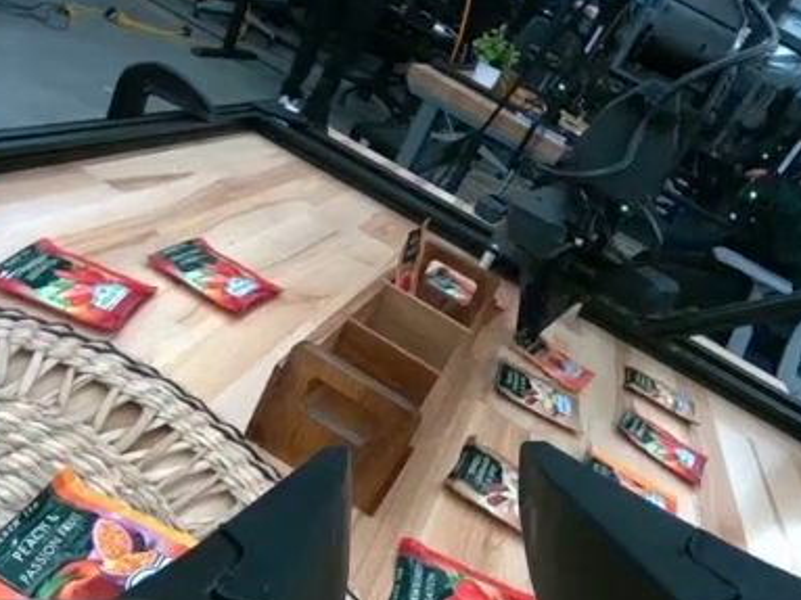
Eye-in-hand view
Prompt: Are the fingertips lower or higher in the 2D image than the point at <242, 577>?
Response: higher

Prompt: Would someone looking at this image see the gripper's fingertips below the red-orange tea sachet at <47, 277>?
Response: yes

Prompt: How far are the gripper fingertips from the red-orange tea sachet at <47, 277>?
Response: about 34.1 cm

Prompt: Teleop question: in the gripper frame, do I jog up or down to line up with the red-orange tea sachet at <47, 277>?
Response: down

